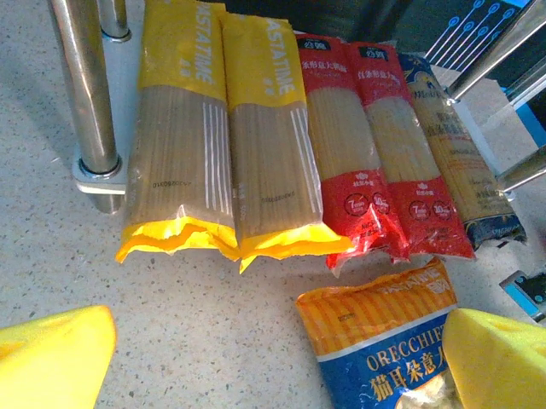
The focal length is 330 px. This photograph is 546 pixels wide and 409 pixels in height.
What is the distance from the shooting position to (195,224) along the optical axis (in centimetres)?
23.3

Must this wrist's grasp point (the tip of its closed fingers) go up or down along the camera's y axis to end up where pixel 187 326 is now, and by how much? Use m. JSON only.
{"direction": "down", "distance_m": 0.071}

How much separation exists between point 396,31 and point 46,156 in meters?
0.581

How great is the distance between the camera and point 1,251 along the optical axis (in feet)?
0.862

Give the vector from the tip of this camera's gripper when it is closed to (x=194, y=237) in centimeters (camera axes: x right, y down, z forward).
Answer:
(-5.7, -1.1, 14.0)

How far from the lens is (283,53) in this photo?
0.350m

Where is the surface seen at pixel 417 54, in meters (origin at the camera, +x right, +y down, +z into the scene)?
(0.204, -0.210, 0.463)

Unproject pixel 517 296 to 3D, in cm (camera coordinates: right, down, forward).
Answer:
(21.5, 8.2, 28.8)

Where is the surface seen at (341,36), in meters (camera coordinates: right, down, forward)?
(0.122, -0.298, 0.584)

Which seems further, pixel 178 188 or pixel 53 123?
pixel 53 123

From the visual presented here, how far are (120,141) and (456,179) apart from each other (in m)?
0.341

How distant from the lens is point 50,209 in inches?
11.47

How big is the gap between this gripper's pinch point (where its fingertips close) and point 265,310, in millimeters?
228

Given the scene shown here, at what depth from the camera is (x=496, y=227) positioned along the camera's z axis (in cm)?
33.8

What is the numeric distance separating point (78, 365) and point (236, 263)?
0.247 m

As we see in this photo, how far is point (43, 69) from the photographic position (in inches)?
14.08

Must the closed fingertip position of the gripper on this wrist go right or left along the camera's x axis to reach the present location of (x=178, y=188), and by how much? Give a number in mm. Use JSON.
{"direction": "left", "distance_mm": 68}

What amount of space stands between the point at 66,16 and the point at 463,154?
0.390 meters

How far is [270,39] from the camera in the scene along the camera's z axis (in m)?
0.357

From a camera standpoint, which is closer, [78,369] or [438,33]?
[78,369]

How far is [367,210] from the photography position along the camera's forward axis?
27.4cm

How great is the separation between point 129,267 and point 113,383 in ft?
0.294

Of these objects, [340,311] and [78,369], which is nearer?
[78,369]

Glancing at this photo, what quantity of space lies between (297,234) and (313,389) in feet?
0.486

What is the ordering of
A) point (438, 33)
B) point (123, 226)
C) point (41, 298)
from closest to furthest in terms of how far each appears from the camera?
point (123, 226) → point (41, 298) → point (438, 33)

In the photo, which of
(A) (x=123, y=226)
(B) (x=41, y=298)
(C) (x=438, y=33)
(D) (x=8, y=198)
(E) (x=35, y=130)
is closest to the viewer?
(A) (x=123, y=226)

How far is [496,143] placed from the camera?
601 mm
